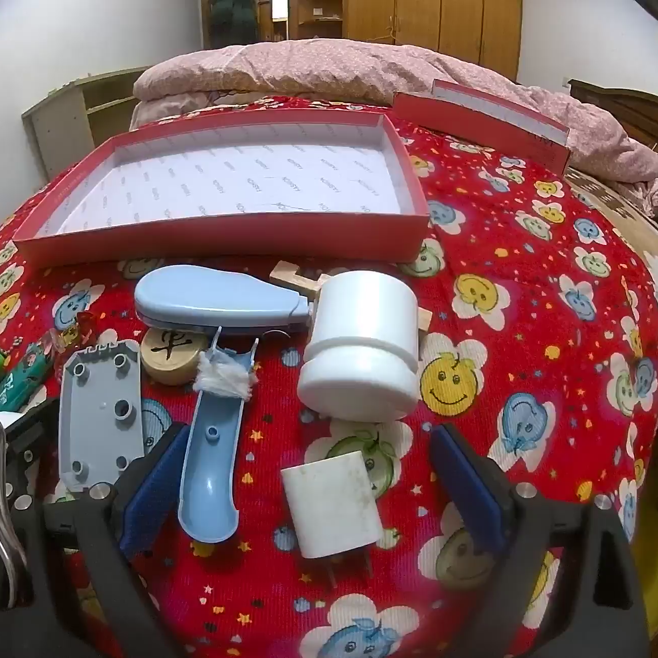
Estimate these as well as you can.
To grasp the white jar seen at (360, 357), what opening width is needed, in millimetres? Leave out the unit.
35
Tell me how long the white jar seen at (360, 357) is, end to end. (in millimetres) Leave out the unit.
52
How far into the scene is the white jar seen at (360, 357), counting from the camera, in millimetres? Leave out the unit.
91
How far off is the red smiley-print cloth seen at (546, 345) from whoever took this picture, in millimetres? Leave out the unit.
128
